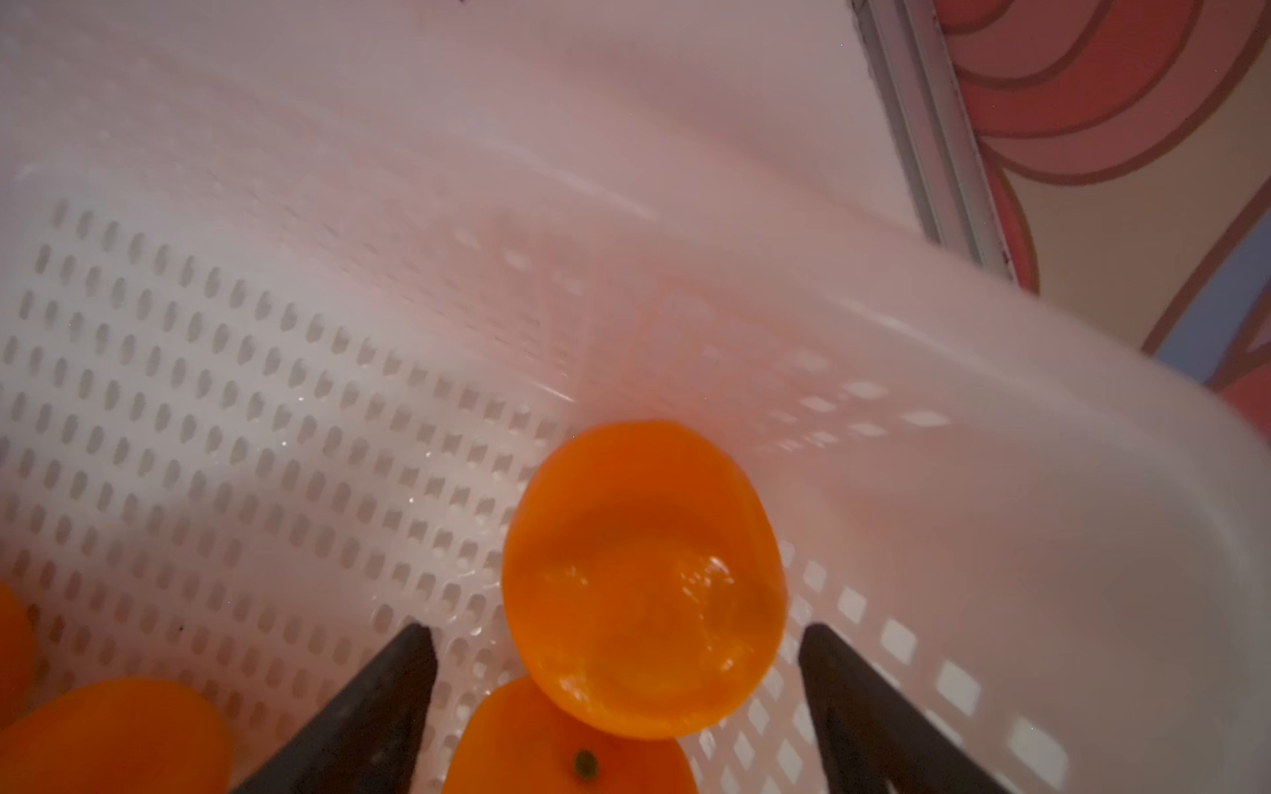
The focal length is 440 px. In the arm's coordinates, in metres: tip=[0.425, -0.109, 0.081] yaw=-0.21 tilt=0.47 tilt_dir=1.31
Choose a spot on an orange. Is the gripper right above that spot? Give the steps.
Orange: pixel (644, 579)
Going straight down, the gripper lands at: (616, 632)
Offset right in the picture ~ 0.006 m
Offset up in the picture ~ 0.011 m
Picture right, in the arm's axes = (cos(yaw), sin(yaw)) = (cos(-0.21), sin(-0.21)) = (0.978, -0.208)
Picture up, in the arm's axes = (-sin(yaw), cos(yaw)) = (0.208, 0.978)
Move = offset right * picture right + offset up * picture up = 0.006 * (0.978, -0.208) + 0.011 * (0.208, 0.978) = (0.008, 0.010) m
Goal = tip + move = (0.425, -0.109) + (0.008, 0.010) = (0.433, -0.099) m
Length of the move = sqrt(0.008**2 + 0.010**2) = 0.013 m
Lined up (within 0.02 m)? 0.013 < 0.02, so yes
